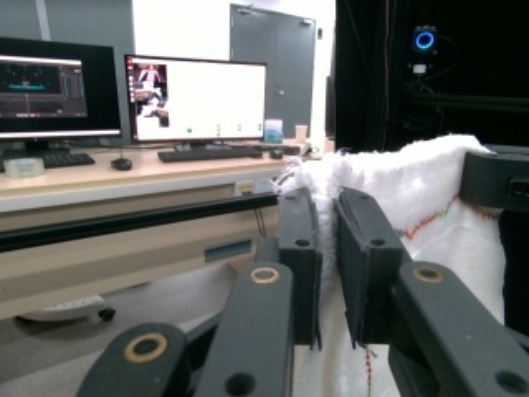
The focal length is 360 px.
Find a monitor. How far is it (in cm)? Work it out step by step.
Location: (194, 96)
Edge pixels: (128, 99), (263, 99)
Span in the image = 263 − 128 = 135 px
True span ≈ 59.9 cm
Depth = focal length × true span ÷ span in the image = 360 × 59.9 ÷ 135 = 159.7 cm
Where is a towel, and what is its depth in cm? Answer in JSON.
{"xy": [445, 227], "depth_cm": 17.1}
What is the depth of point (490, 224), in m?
0.178
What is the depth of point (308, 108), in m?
5.232
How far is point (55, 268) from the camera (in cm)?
115.3
